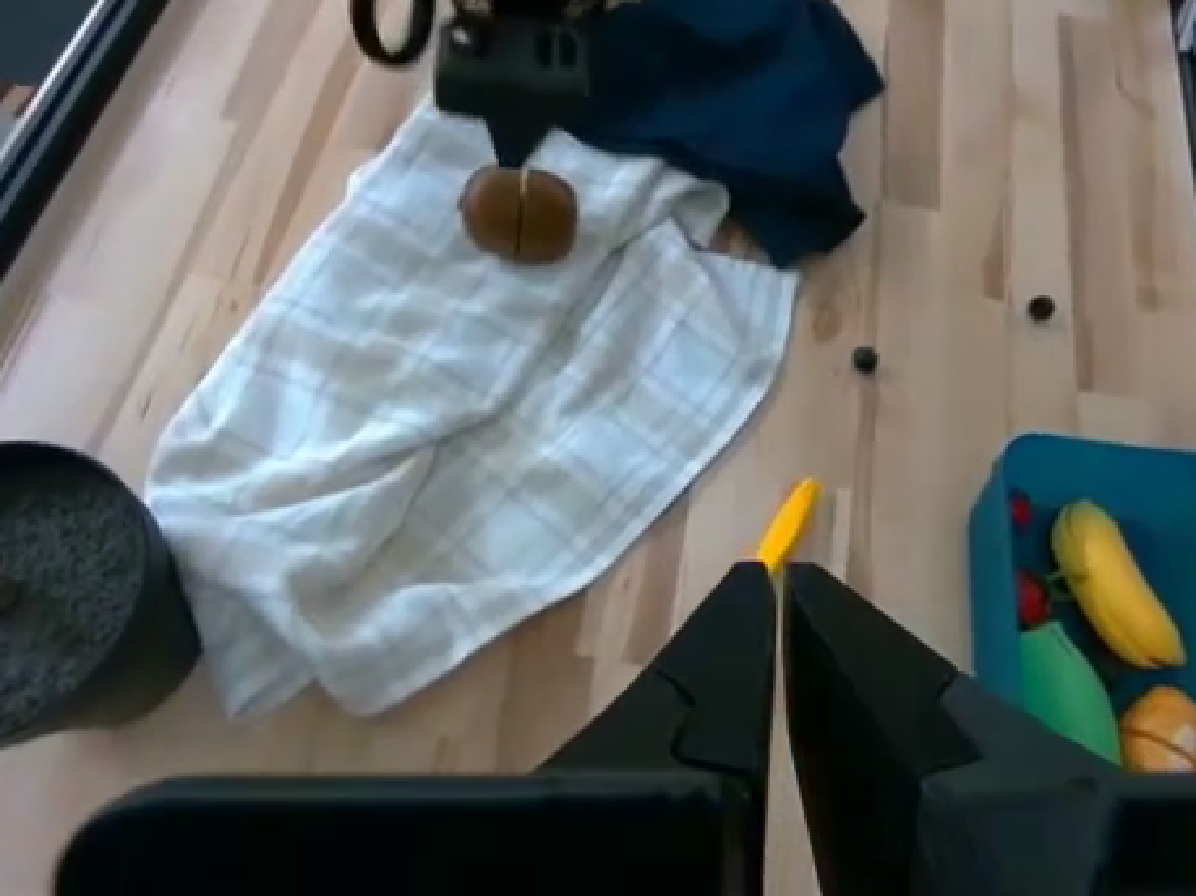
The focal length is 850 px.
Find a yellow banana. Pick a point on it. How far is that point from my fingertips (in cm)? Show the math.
Where the fingertips would meet: at (791, 607), depth: about 11.0 cm
Yellow banana: at (1121, 607), depth: about 42.3 cm
Ahead = object depth - fingertip depth = 42.3 - 11.0 = 31.3 cm
Right of the fingertips: about 19.5 cm
Down from the fingertips: about 5.5 cm
Total distance = sqrt(ahead^2 + right^2 + down^2) = sqrt(31.3^2 + 19.5^2 + 5.5^2) = 37.3 cm
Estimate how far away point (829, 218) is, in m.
0.523
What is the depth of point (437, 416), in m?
0.442
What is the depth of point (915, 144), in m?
0.585
